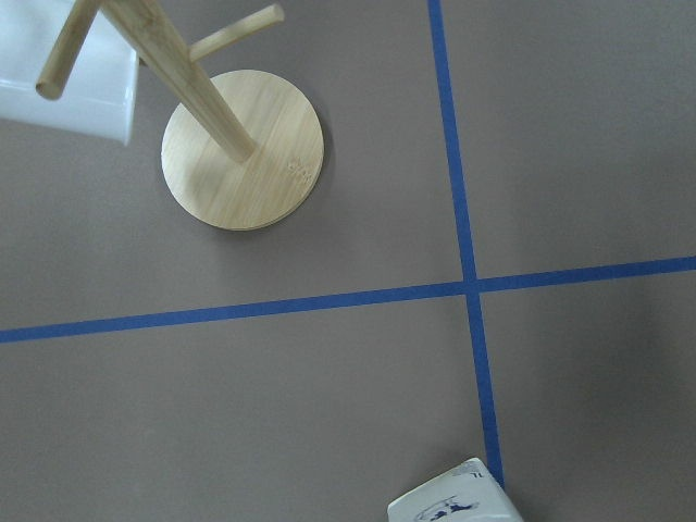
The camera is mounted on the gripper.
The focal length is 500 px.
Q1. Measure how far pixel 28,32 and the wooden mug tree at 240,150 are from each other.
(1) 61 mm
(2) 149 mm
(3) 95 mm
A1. (2)

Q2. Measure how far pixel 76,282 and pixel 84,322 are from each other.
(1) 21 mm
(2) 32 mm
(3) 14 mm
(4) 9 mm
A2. (2)

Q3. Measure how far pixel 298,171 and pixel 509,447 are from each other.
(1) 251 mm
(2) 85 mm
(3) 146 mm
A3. (1)

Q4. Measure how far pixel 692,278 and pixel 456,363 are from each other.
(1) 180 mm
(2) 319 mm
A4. (1)

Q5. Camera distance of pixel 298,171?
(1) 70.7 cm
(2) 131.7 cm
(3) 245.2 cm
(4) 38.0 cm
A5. (4)

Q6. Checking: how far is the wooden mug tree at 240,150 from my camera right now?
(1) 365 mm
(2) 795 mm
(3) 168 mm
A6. (1)

